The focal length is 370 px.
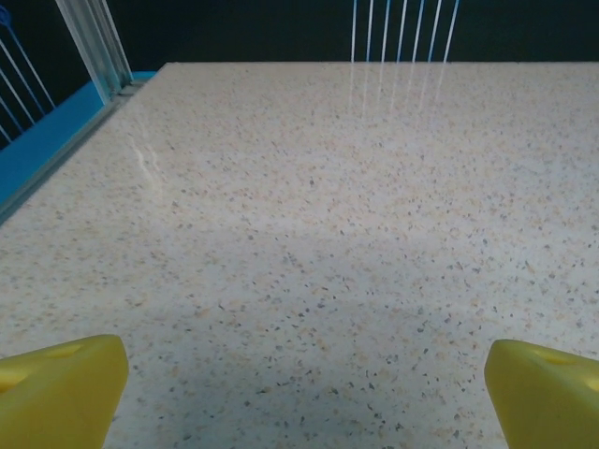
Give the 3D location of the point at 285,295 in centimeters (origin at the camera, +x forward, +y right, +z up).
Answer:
(20.8, -0.8, -4.0)

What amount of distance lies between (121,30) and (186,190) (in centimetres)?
32.1

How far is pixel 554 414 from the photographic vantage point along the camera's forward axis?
0.227 feet

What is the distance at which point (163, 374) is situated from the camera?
178 mm

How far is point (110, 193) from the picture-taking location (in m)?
0.285

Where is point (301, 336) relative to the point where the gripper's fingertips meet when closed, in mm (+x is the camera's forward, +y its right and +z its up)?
(96, 0, -24)

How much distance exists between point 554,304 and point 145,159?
31.4 centimetres

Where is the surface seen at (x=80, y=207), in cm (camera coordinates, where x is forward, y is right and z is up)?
(27.4, -16.7, 1.3)

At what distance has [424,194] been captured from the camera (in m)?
0.264

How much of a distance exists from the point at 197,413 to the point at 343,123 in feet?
0.884

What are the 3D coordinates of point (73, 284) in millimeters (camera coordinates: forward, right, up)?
(221, -138, -37)

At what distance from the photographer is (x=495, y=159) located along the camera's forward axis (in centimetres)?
29.0

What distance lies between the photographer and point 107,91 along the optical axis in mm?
481

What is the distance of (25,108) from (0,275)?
0.793ft

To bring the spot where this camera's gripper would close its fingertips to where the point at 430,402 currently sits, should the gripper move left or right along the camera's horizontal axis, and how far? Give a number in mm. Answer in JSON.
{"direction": "right", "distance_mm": 58}

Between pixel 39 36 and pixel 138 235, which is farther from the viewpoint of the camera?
pixel 39 36

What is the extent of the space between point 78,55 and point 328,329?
474 millimetres

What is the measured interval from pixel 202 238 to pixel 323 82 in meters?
0.256

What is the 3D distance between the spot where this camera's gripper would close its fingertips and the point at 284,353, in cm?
9.5

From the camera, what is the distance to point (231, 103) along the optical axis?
15.15 inches

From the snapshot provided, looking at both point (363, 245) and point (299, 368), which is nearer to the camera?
point (299, 368)

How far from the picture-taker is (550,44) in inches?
16.08

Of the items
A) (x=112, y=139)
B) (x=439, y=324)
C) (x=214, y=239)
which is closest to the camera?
(x=439, y=324)

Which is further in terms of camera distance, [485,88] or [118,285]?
[485,88]

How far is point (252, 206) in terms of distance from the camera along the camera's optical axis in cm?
26.4

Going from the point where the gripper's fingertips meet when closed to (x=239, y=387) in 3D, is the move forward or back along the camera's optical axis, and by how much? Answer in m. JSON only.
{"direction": "forward", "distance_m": 0.078}

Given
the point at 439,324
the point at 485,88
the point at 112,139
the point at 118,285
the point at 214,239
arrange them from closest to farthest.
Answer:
the point at 439,324 < the point at 118,285 < the point at 214,239 < the point at 112,139 < the point at 485,88
